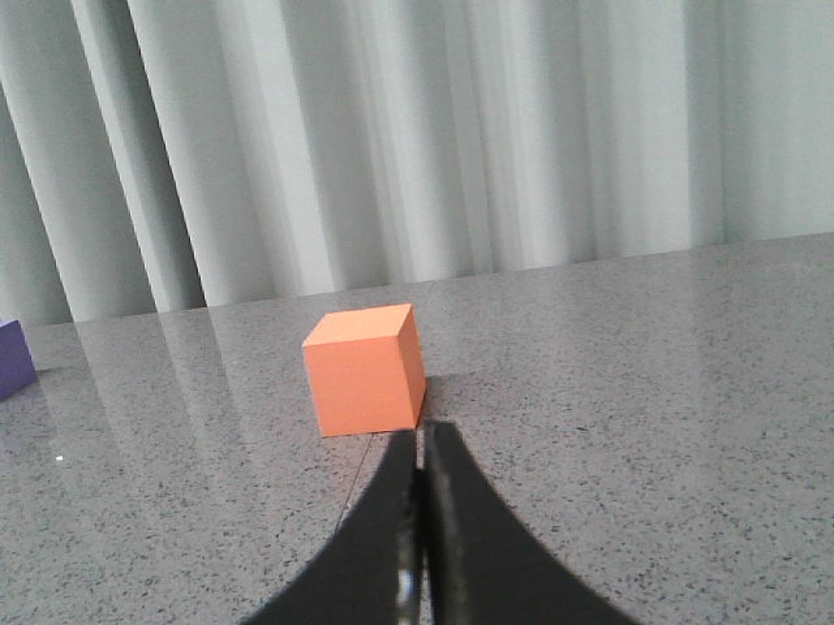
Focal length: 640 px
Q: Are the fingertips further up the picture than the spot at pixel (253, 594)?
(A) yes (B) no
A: (A)
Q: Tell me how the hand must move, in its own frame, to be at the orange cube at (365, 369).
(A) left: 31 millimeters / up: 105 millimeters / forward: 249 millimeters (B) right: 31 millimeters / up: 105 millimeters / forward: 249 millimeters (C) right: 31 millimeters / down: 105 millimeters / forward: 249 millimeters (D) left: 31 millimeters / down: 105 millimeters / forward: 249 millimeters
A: (D)
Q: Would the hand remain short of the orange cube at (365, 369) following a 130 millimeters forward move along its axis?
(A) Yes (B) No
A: (A)
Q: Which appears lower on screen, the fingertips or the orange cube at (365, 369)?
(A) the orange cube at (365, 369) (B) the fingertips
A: (B)
